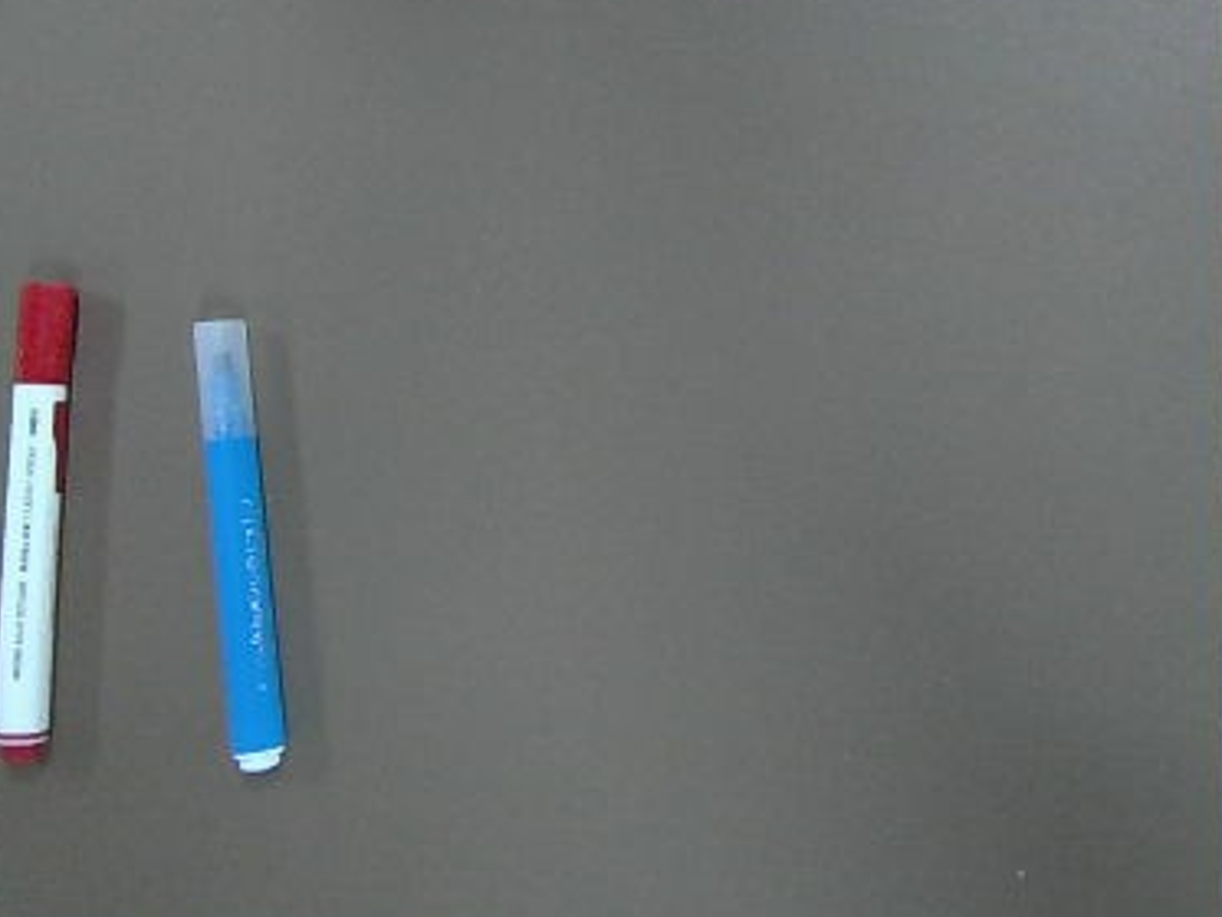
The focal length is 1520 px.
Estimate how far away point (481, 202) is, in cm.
45.3
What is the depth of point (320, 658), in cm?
45.5
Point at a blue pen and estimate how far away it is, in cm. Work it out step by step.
Position in the image: (221, 340)
Edge pixels: (221, 320), (259, 772)
Size in the image = sqrt((259 - 221)^2 + (772 - 320)^2) = 454 px
Real size: about 13.4 cm
Depth = focal length * real size / size in the image = 1520 * 13.4 / 454 = 44.9 cm
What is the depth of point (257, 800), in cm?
45.6
